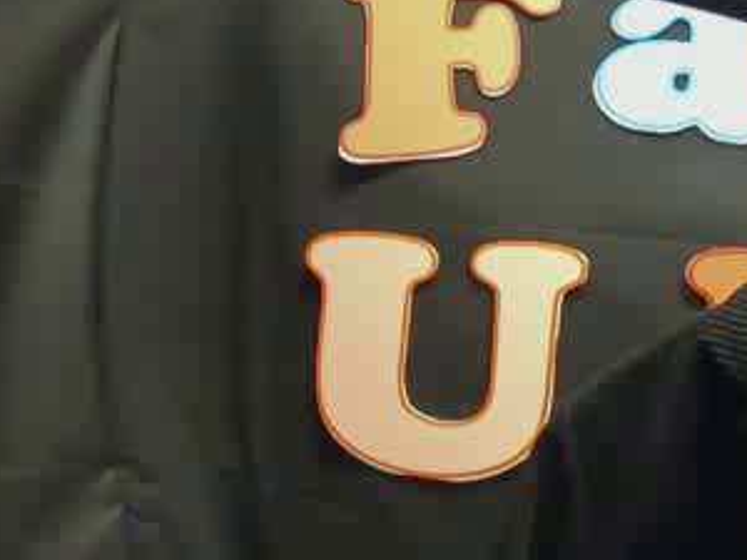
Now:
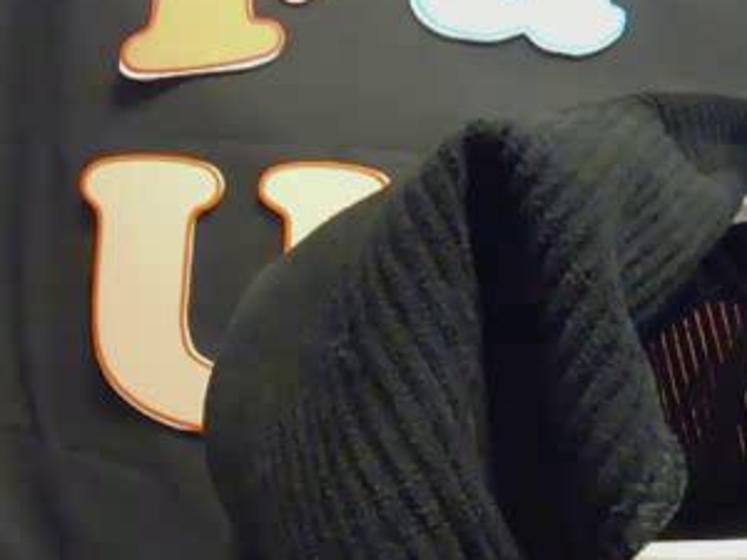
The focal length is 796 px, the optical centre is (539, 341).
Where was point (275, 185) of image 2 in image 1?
[485, 261]
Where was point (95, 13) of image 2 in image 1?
[306, 98]
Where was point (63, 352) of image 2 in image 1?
[282, 405]
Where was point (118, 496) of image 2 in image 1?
[330, 534]
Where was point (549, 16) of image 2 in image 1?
[716, 108]
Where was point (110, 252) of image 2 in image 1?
[332, 317]
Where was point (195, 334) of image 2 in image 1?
[412, 392]
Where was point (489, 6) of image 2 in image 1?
[663, 99]
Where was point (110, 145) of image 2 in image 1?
[331, 221]
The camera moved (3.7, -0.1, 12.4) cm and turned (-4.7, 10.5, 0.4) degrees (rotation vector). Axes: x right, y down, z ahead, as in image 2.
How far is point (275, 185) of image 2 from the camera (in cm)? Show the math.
Match in image 1: (485, 261)
Lens distortion: too large to triangulate
Depth by eye: about 77.4 cm
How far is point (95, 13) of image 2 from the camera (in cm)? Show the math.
Match in image 1: (306, 98)
Lens distortion: too large to triangulate
Depth by eye: about 74.9 cm
